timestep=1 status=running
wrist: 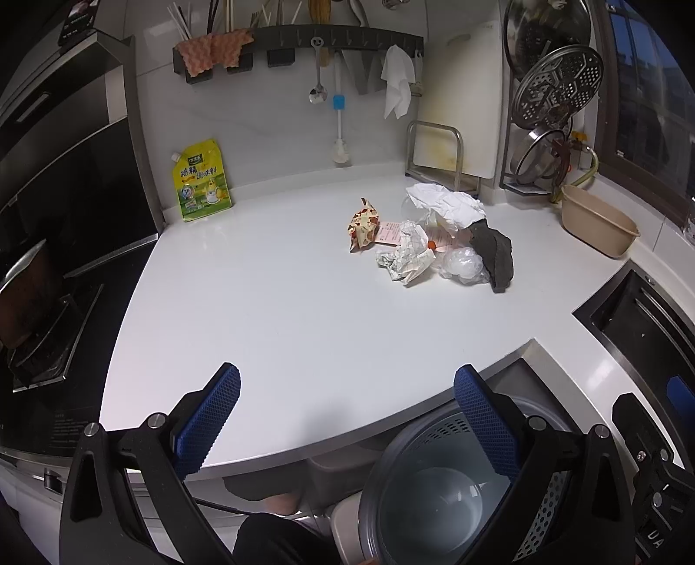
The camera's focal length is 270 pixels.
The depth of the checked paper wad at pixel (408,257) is 30.4 cm.
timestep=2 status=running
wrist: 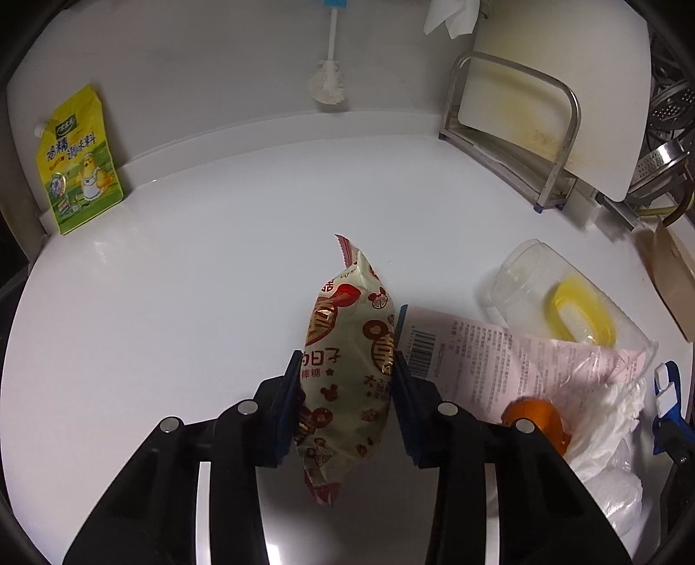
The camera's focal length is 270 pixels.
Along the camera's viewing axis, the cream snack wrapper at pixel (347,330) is 11.2 cm out.
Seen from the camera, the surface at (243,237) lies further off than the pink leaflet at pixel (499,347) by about 6.5 cm.
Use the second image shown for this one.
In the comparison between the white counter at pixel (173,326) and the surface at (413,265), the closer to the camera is the white counter at pixel (173,326).
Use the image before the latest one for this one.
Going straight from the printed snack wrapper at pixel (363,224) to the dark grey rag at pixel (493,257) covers 19.2 cm.
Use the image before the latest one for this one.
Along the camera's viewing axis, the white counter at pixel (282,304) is 30.2 cm out.
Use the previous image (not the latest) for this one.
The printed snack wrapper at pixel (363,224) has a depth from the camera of 38.6 cm.
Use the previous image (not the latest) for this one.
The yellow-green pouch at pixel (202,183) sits 51.6 cm from the camera.
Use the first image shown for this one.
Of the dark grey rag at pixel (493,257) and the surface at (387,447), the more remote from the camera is the dark grey rag at pixel (493,257).
